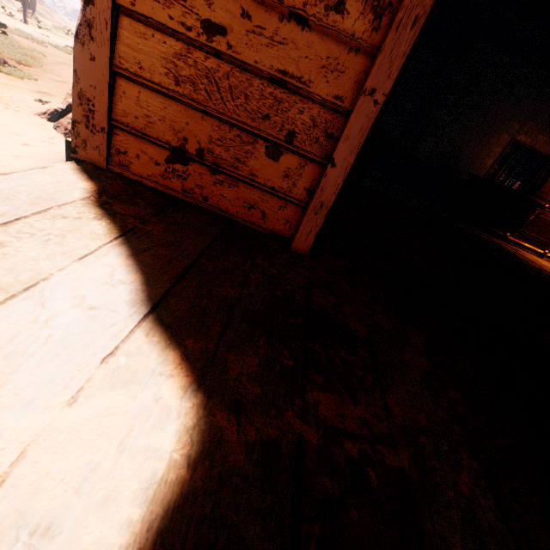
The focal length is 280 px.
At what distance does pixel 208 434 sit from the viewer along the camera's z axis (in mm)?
523

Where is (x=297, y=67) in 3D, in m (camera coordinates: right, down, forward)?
(0.09, -0.83, 1.10)

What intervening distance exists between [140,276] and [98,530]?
0.59 m

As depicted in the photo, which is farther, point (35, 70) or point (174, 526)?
point (35, 70)

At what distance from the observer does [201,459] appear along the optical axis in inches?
19.1

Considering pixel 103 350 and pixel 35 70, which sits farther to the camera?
pixel 35 70

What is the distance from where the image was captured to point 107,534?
38 cm

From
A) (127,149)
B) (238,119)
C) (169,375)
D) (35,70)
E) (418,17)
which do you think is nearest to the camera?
(169,375)

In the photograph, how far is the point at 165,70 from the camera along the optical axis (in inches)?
46.1

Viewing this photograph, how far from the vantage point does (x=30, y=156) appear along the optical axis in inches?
132

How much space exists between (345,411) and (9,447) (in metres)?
0.64

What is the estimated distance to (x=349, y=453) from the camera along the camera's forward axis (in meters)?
0.60

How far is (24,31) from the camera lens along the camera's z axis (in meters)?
12.6

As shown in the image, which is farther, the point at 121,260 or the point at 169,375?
the point at 121,260

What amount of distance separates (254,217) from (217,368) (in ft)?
3.05

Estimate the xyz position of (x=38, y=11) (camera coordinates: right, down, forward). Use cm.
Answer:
(-2645, -2942, 3072)

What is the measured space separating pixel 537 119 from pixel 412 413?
10451 millimetres

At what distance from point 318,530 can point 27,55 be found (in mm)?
13540

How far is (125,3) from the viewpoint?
1076 millimetres

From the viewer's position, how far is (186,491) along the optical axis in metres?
0.44

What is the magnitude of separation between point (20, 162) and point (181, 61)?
3262 millimetres

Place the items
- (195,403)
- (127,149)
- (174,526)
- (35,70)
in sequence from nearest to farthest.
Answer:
(174,526), (195,403), (127,149), (35,70)

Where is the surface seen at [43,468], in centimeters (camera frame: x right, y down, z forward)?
(-34, 29, 41)
